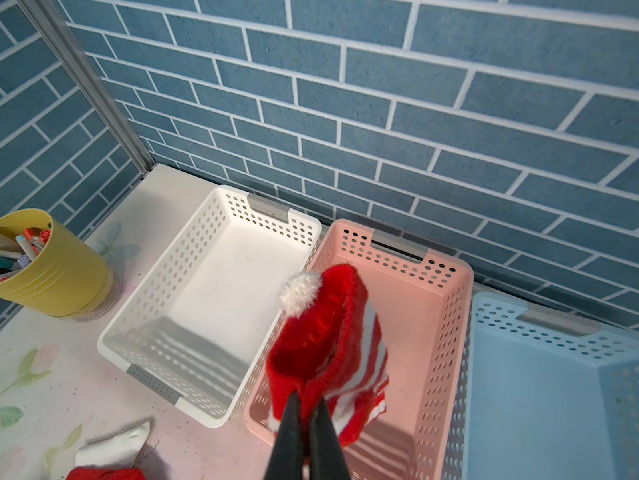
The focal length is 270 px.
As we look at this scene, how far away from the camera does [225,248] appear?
0.505m

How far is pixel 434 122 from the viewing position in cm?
31.4

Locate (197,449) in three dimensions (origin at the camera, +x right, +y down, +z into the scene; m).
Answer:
(-0.168, 0.268, 0.347)

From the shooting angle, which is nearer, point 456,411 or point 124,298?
point 456,411

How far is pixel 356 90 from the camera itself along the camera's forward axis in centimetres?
32.0

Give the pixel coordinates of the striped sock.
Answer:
[330,345]

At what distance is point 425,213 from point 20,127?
684 mm

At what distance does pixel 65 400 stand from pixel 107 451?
113 mm

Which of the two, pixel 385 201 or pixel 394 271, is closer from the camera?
pixel 385 201

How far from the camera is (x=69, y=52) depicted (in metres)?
0.441

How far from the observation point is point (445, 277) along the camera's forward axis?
44.0 centimetres

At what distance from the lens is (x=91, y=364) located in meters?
0.397

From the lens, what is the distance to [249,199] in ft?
1.515

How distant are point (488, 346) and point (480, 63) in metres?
0.358

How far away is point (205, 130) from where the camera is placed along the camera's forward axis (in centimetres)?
48.3

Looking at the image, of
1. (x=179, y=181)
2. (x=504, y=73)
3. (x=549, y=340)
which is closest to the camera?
(x=504, y=73)

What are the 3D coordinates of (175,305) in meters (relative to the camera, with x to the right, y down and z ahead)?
(-0.250, 0.107, 0.444)

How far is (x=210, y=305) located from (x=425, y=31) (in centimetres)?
44.3
